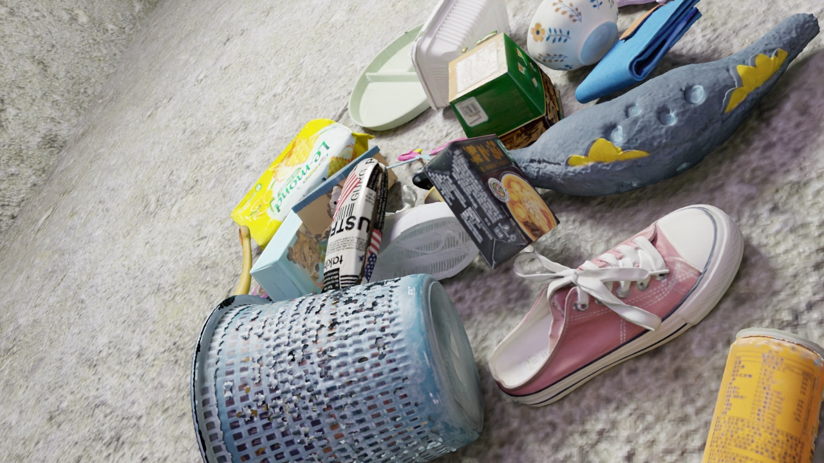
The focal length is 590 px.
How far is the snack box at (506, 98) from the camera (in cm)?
71.1
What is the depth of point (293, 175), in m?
0.89
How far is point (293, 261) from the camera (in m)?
0.74
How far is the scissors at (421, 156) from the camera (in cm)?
77.8
